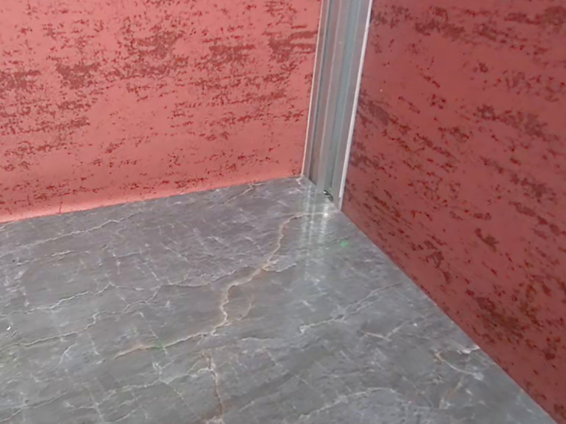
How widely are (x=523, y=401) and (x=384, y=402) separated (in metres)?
0.076

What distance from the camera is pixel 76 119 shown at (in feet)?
1.424

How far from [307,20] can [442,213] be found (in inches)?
8.29

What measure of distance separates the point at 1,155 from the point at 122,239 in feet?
0.453

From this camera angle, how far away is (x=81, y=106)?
43.2cm

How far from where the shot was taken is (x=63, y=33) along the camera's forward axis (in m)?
0.401

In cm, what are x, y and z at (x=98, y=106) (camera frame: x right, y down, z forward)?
(-17.1, -9.2, 43.9)

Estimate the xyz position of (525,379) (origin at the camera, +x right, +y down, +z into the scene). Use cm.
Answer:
(15.7, 10.8, 38.0)

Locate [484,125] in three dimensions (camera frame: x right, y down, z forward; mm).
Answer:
(130, -53, 389)

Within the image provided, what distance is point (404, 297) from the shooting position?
1.252 ft

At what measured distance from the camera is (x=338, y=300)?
1.222ft

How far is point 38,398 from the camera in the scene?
26.3 cm

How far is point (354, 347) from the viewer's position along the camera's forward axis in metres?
0.334

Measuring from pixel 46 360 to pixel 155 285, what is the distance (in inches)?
3.94

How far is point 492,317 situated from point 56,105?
386 millimetres

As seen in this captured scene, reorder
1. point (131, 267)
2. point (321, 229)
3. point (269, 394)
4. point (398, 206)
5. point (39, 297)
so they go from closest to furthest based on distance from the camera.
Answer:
1. point (269, 394)
2. point (39, 297)
3. point (131, 267)
4. point (321, 229)
5. point (398, 206)

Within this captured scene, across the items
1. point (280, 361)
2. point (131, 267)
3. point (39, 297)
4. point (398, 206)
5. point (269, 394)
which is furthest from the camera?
point (398, 206)

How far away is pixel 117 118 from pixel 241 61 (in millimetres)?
130

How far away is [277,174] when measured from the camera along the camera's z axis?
56.8cm

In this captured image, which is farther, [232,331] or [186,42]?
[186,42]

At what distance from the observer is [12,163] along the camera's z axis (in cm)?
42.1

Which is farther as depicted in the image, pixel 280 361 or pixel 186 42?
pixel 186 42

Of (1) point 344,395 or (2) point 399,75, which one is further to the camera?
(2) point 399,75
